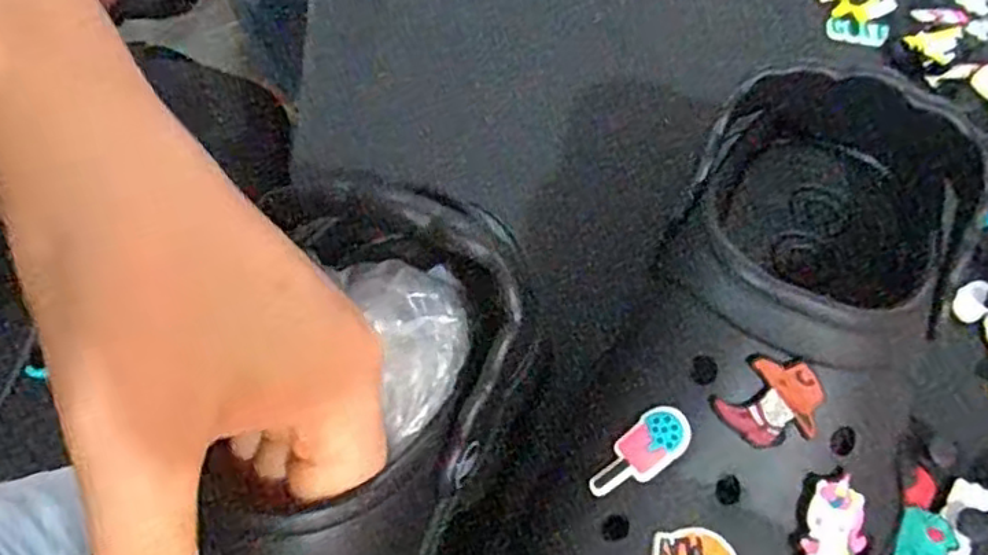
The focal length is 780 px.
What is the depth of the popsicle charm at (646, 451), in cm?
21.6
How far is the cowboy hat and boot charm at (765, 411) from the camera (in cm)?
21.3
